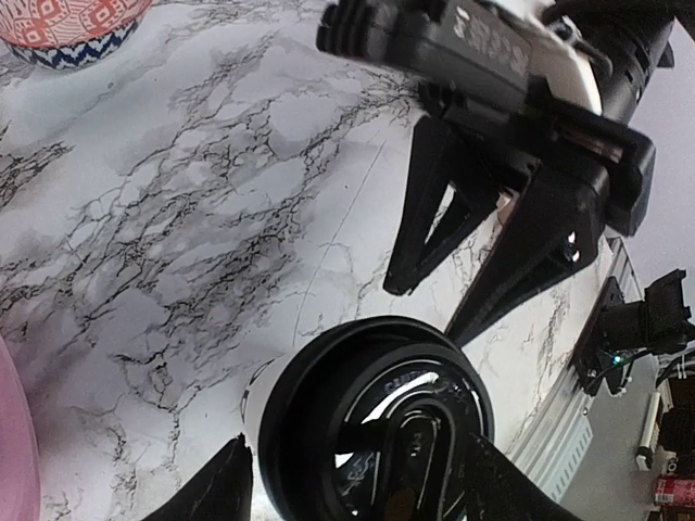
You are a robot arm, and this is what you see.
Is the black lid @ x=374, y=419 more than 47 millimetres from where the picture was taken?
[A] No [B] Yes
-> [B] Yes
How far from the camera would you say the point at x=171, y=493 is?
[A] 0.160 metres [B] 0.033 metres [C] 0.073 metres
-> [A] 0.160 metres
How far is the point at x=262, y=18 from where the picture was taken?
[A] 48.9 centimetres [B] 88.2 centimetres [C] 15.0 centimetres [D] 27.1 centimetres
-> [D] 27.1 centimetres
